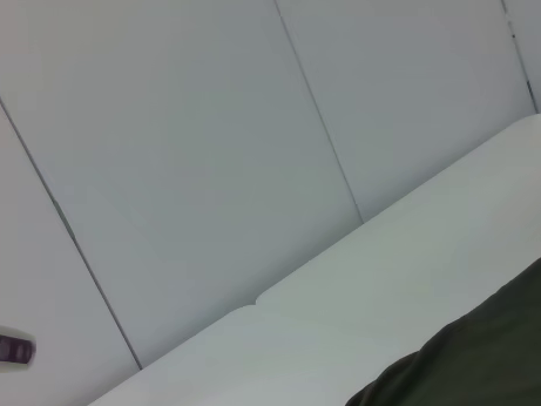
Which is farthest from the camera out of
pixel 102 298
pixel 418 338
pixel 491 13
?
pixel 491 13

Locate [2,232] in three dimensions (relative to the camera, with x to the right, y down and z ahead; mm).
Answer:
(-301, 34, 795)

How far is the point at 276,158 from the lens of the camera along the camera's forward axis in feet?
3.207

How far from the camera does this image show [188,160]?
35.81 inches

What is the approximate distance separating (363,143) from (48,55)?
0.463 meters

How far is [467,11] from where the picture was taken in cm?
112.8

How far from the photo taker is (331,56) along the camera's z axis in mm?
1016

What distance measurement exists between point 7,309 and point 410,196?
58.2 cm

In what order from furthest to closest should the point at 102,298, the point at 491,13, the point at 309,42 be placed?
the point at 491,13
the point at 309,42
the point at 102,298

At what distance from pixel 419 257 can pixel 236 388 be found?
0.885ft

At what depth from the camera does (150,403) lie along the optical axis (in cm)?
76.7

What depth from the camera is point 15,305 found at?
806mm

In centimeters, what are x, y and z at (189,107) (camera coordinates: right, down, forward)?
(-10.3, -12.2, 90.8)

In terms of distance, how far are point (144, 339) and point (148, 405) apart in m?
0.135

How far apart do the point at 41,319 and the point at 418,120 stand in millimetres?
625

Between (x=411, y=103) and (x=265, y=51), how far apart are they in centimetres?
26.1

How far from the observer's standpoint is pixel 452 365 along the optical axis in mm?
584

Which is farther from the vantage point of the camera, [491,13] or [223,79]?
[491,13]

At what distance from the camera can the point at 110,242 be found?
2.827 ft

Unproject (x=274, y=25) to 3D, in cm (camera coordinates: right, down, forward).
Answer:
(0.4, -23.8, 96.6)

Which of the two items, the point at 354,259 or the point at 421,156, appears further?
the point at 421,156

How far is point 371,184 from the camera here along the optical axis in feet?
3.492

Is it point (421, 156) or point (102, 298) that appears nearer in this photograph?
point (102, 298)
